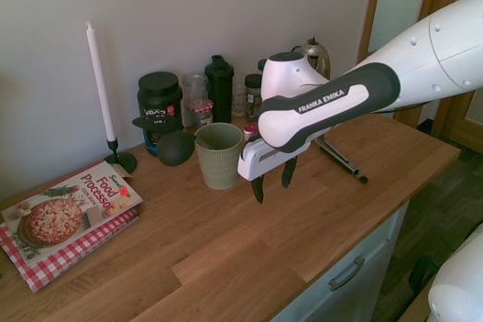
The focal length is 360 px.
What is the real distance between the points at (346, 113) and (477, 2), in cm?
19.8
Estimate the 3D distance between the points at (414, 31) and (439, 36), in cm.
3.9
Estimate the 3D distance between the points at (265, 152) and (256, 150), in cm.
3.4
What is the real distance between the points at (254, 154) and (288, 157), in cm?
11.7
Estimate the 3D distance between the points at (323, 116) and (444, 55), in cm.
17.3
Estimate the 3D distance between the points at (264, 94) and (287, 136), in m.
0.151
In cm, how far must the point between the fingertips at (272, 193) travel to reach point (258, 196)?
5.5
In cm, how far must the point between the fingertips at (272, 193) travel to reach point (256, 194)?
5.6
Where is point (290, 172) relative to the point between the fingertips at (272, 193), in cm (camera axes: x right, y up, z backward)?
4.0, 5.0, 0.9
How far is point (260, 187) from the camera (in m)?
0.808
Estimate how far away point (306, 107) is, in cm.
55.2
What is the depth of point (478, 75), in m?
0.421
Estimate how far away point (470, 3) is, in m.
0.414
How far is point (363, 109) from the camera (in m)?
0.494
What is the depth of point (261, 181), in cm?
80.0
